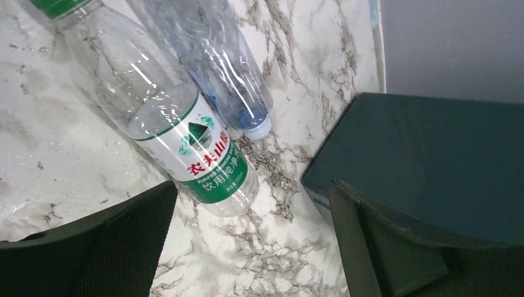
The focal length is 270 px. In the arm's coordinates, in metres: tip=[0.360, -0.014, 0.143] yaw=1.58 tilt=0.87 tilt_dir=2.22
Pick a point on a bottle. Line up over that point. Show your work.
Bottle: pixel (149, 99)
Where the gripper would land: (184, 148)
Gap right in the image ≈ 0.002 m
Gap up in the image ≈ 0.028 m
Image right, in the arm's axes = (cos(yaw), sin(yaw)) = (cos(1.58), sin(1.58)) = (-0.009, 1.000)
Image up, in the arm's axes = (-sin(yaw), cos(yaw)) = (-1.000, -0.009)
Move = gap right × image right + gap up × image up = 0.002 × (-0.009, 1.000) + 0.028 × (-1.000, -0.009) = (-0.028, 0.002) m
Goal = tip + move = (0.360, -0.014) + (-0.028, 0.002) = (0.332, -0.012) m
Length of the move = √((-0.028)² + 0.002²) = 0.028 m
Lined up already (within 0.02 m)? 0.028 ≥ 0.02, so no
